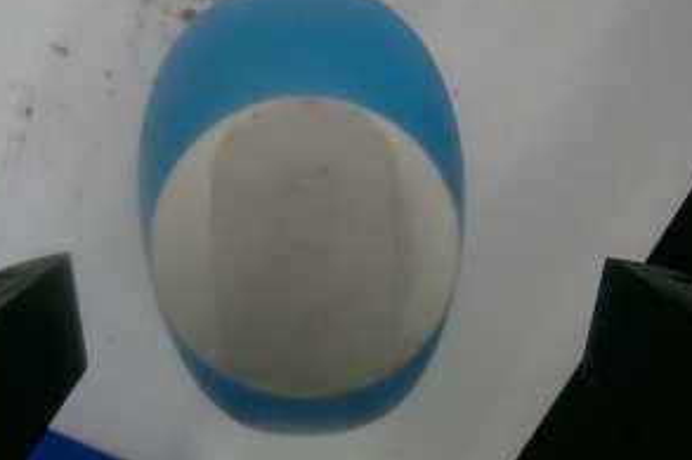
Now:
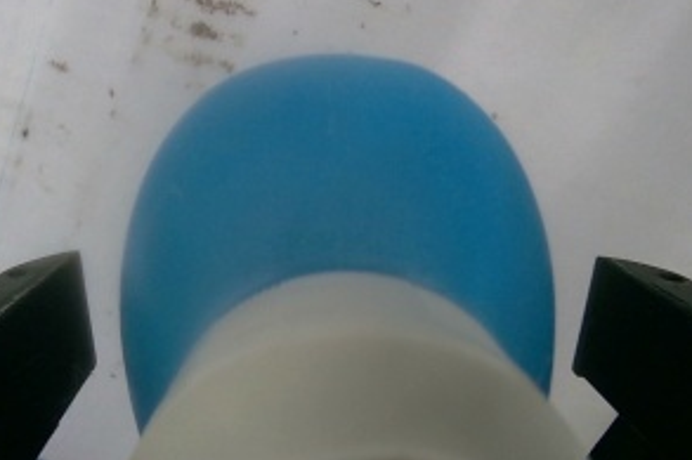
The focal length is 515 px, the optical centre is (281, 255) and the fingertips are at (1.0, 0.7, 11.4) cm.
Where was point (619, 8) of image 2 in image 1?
out of view
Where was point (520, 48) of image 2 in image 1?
[478, 30]
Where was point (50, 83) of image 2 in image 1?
[53, 66]
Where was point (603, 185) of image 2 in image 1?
[555, 156]
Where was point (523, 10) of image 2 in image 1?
out of view
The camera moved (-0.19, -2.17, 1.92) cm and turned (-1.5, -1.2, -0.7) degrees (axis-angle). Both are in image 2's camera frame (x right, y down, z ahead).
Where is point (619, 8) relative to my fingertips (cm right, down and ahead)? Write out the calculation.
In image 1: out of view, so can't triangulate
Depth by eye ≈ 19.2 cm
Right of the camera ≈ 12.8 cm
Down from the camera ≈ -9.4 cm
From the fingertips = (right, down, depth) - fingertips = (12.8, -9.4, 19.2) - (1.0, 0.7, 11.4) = (11.8, -10.1, 7.8) cm
Between the fingers? no
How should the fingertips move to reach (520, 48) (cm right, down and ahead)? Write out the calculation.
In image 1: (478, 30)
Lens distortion: small
Without the rotation = (478, 30) rotated by (1.5, 1.2, 0.7) degrees = (496, 14)
Shift in y = 14 - 48 = -34 px
Pixels from centre = 14 - 255 = -241 px
Depth = (focal length * move down - pixels from centre * move ahead) / shift = (515 * (-2.17) - (-241) * 1.92) / (-34) = (-1117.55 - (-462.72)) / (-34) = -654.83 / (-34) = 19.3 cm
Right of the camera ≈ 9.1 cm
Down from the camera ≈ -7.9 cm
From the fingertips = (right, down, depth) - fingertips = (9.1, -7.9, 19.3) - (1.0, 0.7, 11.4) = (8.1, -8.6, 7.9) cm
Between the fingers? no
